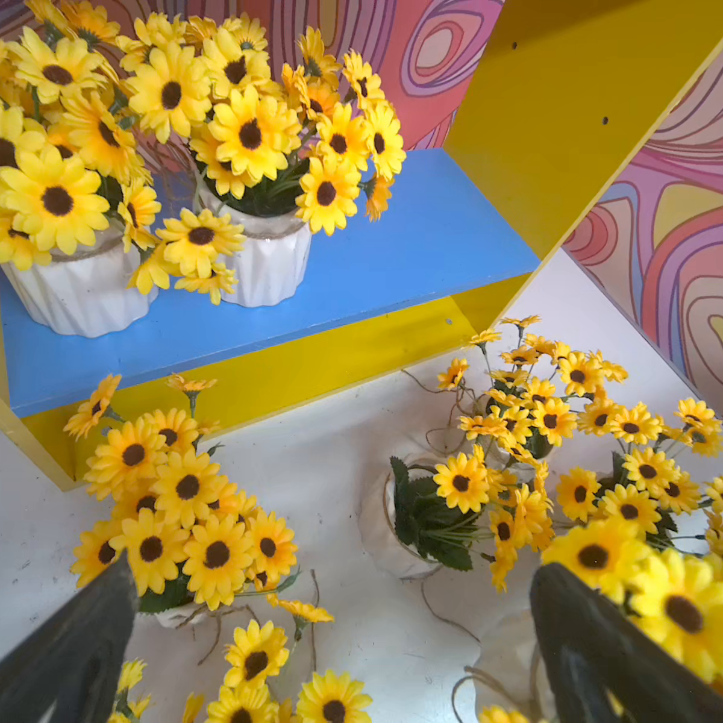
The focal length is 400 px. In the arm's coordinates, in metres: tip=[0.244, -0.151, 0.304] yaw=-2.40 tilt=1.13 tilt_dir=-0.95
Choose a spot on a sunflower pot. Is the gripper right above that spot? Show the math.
Sunflower pot: pixel (390, 553)
Going straight down, the gripper lands at: (261, 638)
Error right in the picture ≈ 0.113 m
Error up in the picture ≈ 0.064 m
Picture right, in the arm's axes = (cos(yaw), sin(yaw)) = (cos(-2.40), sin(-2.40)) = (-0.737, -0.675)
Picture up, in the arm's axes = (-sin(yaw), cos(yaw)) = (0.675, -0.737)
Move = error right × picture right + error up × picture up = 0.113 × (-0.737, -0.675) + 0.064 × (0.675, -0.737) = (-0.040, -0.123) m
Goal = tip + move = (0.244, -0.151) + (-0.040, -0.123) = (0.204, -0.274) m
Length of the move = √((-0.040)² + (-0.123)²) = 0.129 m
Lined up (within 0.02 m)? 0.129 ≥ 0.02, so no
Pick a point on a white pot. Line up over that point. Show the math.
White pot: pixel (270, 264)
Going straight down, the gripper lands at: (261, 638)
Error right in the picture ≈ -0.020 m (measured in the arm's xy plane; from this camera angle, the point appears right of the landing spot)
Error up in the picture ≈ 0.207 m
Picture right, in the arm's axes = (cos(yaw), sin(yaw)) = (cos(-2.40), sin(-2.40)) = (-0.737, -0.675)
Picture up, in the arm's axes = (-sin(yaw), cos(yaw)) = (0.675, -0.737)
Move = error right × picture right + error up × picture up = -0.020 × (-0.737, -0.675) + 0.207 × (0.675, -0.737) = (0.154, -0.139) m
Goal = tip + move = (0.244, -0.151) + (0.154, -0.139) = (0.398, -0.290) m
Length of the move = √(0.154² + (-0.139)²) = 0.207 m
Lined up before moving (within 0.02 m)? 0.207 ≥ 0.02, so no
